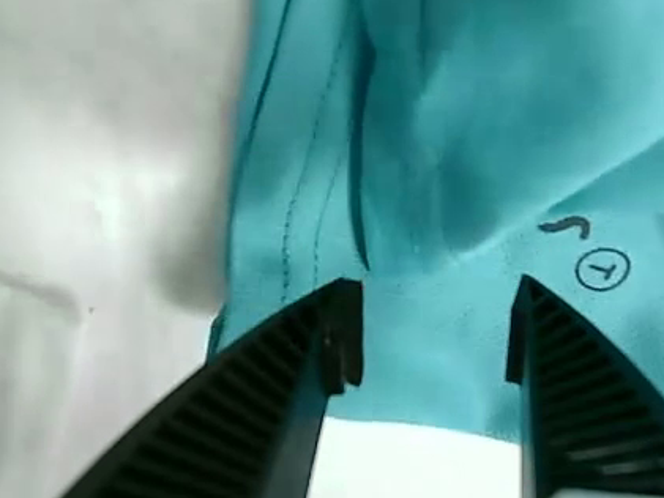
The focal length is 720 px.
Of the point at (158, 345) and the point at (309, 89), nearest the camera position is the point at (309, 89).
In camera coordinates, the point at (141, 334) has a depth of 17 cm.
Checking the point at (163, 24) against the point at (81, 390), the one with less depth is the point at (163, 24).
